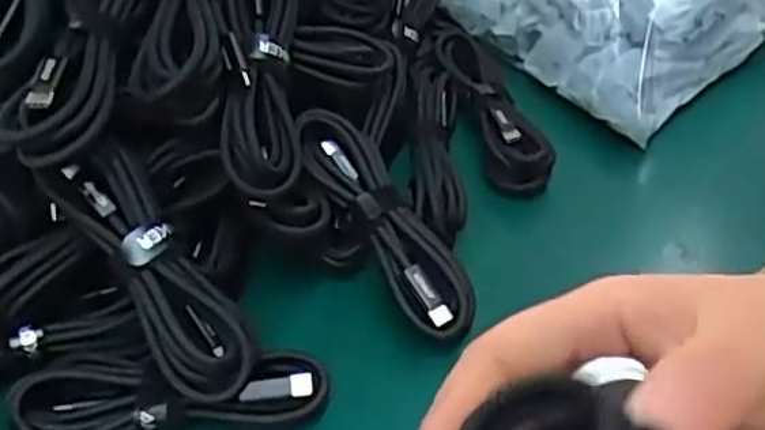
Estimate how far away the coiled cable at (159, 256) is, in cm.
29.0
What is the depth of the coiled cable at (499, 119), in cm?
41.3
